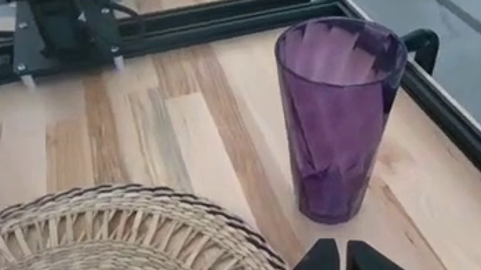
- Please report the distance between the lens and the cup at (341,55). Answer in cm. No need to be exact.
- 34cm
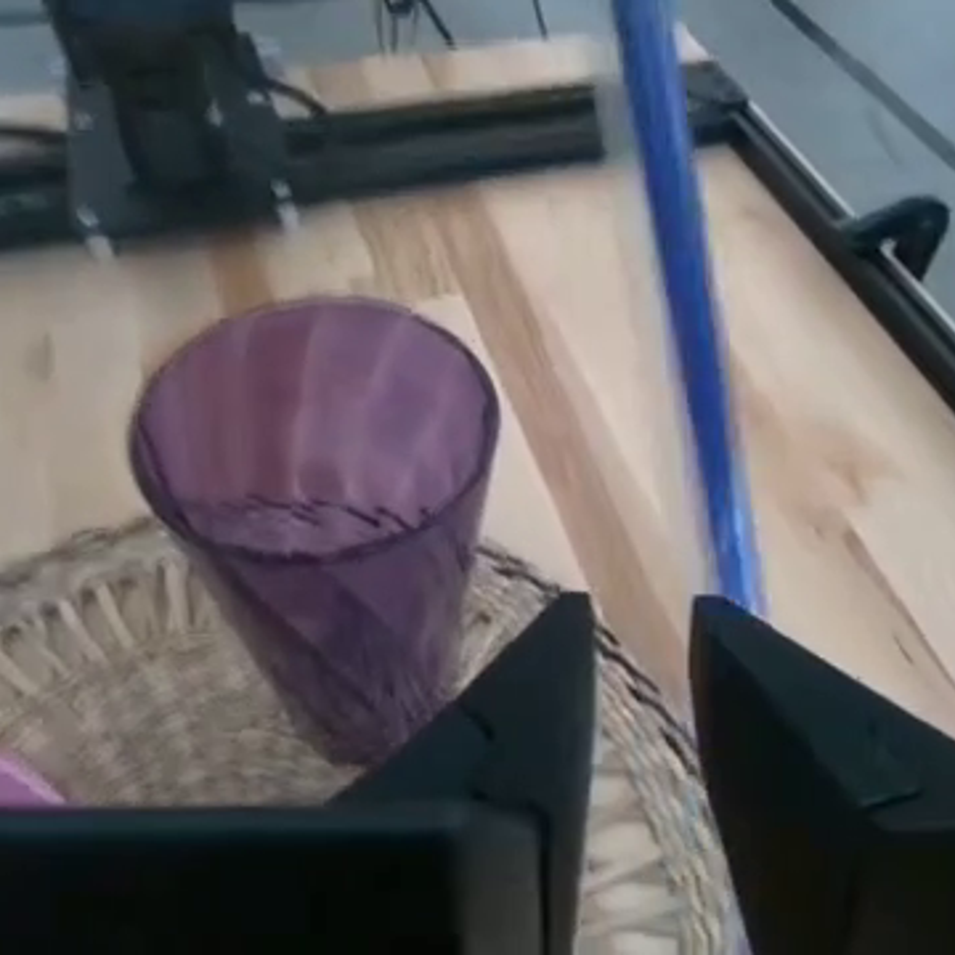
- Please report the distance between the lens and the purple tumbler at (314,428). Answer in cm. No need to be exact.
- 26cm
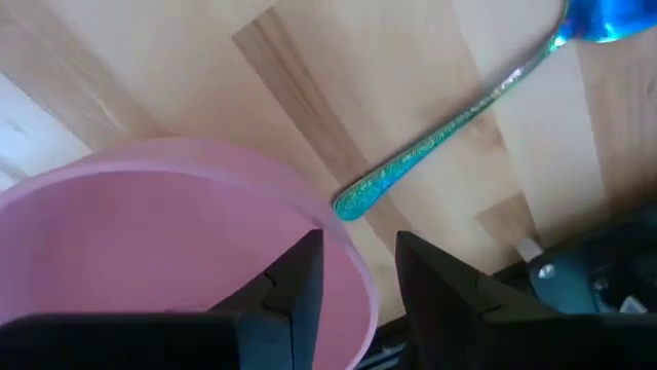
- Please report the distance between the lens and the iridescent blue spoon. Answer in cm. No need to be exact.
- 14cm
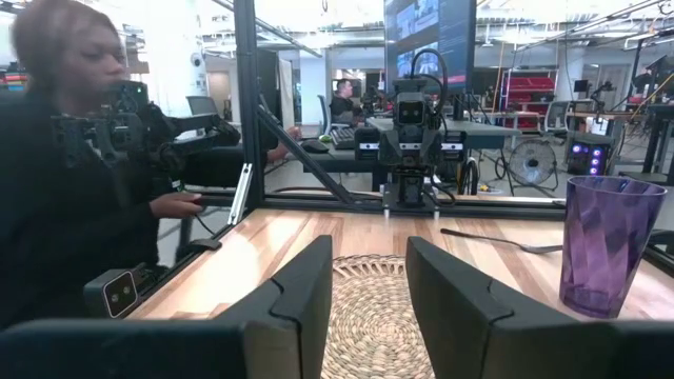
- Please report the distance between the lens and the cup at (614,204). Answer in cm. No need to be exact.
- 35cm
